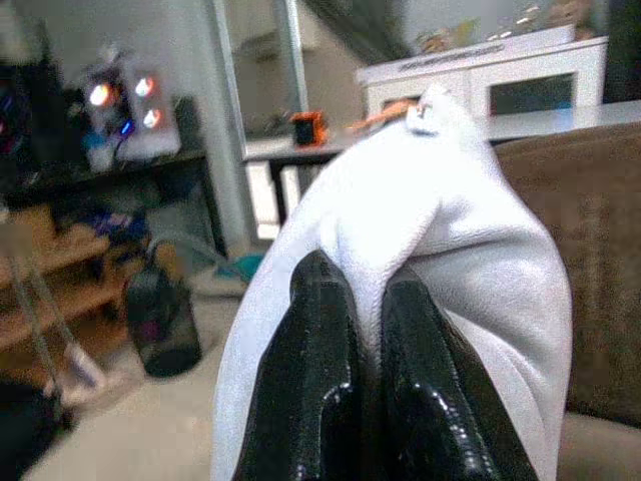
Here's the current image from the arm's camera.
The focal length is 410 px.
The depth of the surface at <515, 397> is 9.9 cm.
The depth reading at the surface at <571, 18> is 120.9 cm.
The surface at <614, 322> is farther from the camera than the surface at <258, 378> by 38.1 cm.
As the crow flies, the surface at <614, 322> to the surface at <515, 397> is 44.8 cm.
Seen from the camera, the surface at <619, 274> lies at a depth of 44.8 cm.
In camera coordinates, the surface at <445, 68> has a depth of 120.9 cm.
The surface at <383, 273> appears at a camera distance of 7.9 cm.
